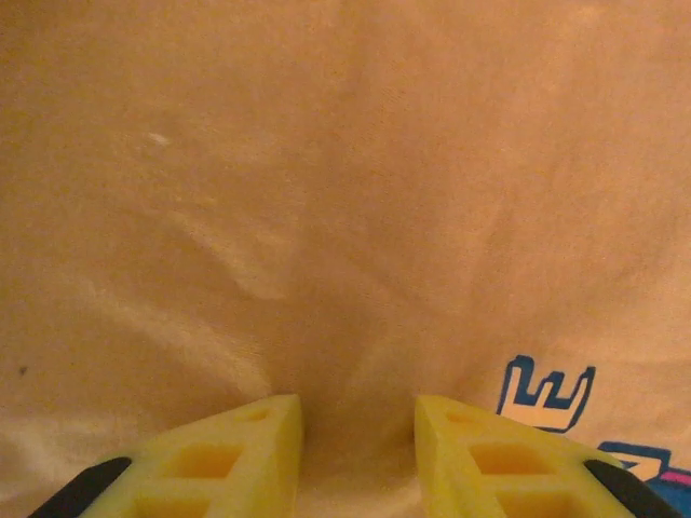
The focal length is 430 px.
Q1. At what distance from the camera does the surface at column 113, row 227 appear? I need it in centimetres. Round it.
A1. 8cm.

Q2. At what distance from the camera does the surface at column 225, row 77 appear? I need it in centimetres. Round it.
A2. 8cm.

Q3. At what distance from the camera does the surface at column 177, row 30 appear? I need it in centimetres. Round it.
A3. 8cm.

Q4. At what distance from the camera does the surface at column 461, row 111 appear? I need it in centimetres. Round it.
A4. 9cm.

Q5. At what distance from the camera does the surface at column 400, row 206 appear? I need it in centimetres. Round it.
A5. 9cm.

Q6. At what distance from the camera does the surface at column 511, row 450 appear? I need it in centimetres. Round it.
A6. 7cm.

